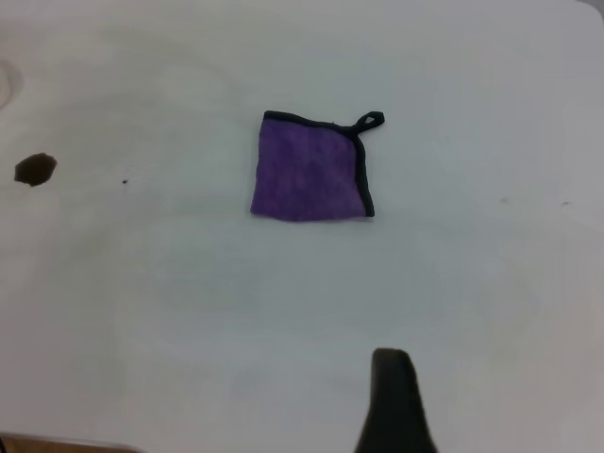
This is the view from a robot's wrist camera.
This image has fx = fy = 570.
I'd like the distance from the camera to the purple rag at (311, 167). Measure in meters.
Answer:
Looks like 0.562 meters.
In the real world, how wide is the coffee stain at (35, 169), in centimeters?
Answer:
Around 3.7 centimeters, I'd say.
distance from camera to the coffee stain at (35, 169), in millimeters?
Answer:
Looks like 574 millimeters.
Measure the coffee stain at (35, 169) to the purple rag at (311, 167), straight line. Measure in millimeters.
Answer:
Around 274 millimeters, point to point.
